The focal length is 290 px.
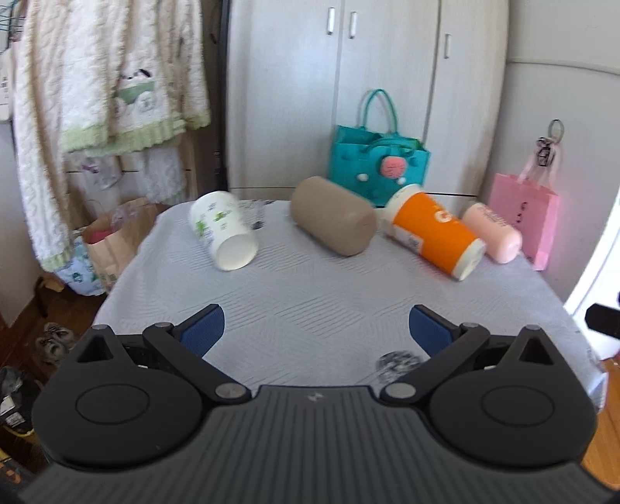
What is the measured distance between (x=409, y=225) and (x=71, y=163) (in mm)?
1387

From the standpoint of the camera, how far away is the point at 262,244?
1.242 feet

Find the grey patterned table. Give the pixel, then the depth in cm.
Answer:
[310,302], 29.8 cm

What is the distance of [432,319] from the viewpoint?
116mm

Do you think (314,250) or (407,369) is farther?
(314,250)

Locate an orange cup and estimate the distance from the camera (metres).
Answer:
(436,233), 0.347 metres

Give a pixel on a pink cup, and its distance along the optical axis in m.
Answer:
[492,233], 0.384 m

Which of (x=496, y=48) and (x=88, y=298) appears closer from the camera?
(x=496, y=48)

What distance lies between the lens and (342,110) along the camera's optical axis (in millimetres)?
901

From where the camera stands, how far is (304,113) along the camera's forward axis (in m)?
0.892

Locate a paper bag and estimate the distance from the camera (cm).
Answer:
[112,240], 78.4 cm

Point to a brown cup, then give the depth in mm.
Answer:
(333, 221), 347 mm

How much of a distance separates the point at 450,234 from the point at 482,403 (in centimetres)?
32.2

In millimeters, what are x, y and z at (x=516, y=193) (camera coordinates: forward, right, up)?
(820, 709, 164)

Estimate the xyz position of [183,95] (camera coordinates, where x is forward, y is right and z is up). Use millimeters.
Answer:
(743, -400, 443)

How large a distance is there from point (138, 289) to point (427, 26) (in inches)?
43.46

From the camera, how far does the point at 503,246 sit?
368 mm

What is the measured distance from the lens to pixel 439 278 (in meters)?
0.349

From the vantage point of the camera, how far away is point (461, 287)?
337mm

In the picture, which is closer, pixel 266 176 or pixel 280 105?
pixel 280 105

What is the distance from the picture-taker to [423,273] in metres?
0.355

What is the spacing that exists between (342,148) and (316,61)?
1.076ft
